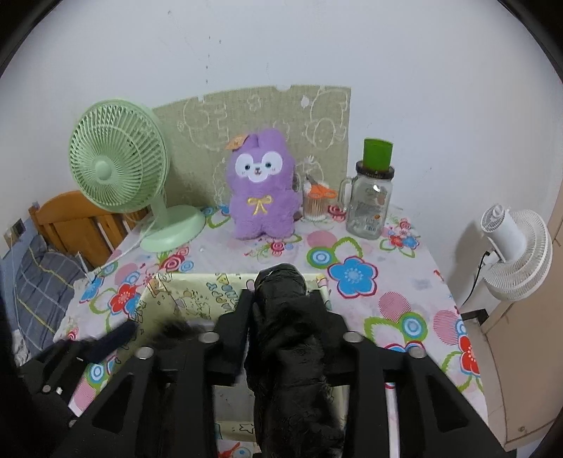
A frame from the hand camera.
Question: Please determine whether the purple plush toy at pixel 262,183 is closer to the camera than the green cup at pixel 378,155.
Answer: No

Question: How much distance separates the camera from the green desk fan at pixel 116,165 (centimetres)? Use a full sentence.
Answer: The green desk fan at pixel 116,165 sits 25.5 centimetres from the camera.

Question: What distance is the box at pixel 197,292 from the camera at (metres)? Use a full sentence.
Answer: The camera sees the box at pixel 197,292 at a depth of 0.230 metres.

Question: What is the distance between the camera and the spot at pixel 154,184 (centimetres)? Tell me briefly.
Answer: The depth of the spot at pixel 154,184 is 31.7 centimetres.

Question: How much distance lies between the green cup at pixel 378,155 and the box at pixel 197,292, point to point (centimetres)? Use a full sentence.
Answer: Going straight from the green cup at pixel 378,155 to the box at pixel 197,292 covers 34.1 centimetres.

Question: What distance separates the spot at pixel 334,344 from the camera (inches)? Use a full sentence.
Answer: Relative to the camera, the spot at pixel 334,344 sits at a depth of 3.1 inches.

